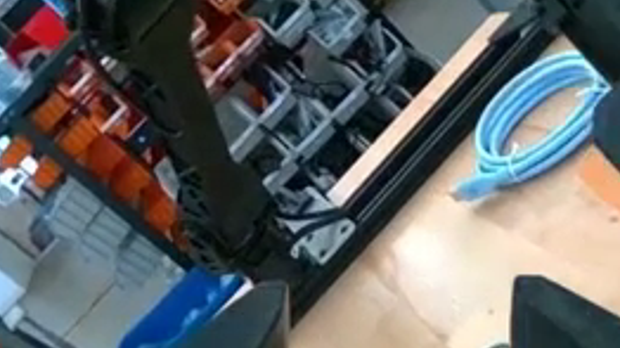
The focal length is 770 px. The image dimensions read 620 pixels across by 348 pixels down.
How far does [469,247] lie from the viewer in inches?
23.82

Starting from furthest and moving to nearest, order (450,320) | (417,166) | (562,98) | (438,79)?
(438,79) → (417,166) → (562,98) → (450,320)

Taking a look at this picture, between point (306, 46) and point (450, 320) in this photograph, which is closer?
point (450, 320)

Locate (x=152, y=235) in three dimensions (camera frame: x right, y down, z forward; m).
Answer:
(-0.566, 0.222, 2.767)

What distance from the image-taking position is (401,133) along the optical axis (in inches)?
34.99

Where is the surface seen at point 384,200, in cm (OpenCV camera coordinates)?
(7.3, 2.5, 74.6)

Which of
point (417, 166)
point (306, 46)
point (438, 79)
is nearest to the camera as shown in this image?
point (417, 166)

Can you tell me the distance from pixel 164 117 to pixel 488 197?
272 mm

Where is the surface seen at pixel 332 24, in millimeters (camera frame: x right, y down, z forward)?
(72, -473, 2437)

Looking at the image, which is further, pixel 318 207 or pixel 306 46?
pixel 306 46

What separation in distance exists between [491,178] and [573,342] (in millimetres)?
544

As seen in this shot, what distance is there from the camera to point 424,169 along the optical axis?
74.7 centimetres

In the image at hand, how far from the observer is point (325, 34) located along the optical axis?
2.44 meters

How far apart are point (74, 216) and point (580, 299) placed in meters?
3.06

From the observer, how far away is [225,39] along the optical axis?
95.17 inches

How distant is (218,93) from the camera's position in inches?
95.57

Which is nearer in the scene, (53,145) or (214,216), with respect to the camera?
(214,216)

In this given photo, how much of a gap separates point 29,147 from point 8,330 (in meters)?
1.03

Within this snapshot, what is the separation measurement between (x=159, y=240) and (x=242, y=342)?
2753mm

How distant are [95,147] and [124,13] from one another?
7.567ft

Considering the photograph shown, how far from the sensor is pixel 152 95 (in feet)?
1.78

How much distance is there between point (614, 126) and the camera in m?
0.21

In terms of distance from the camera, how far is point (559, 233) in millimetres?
528
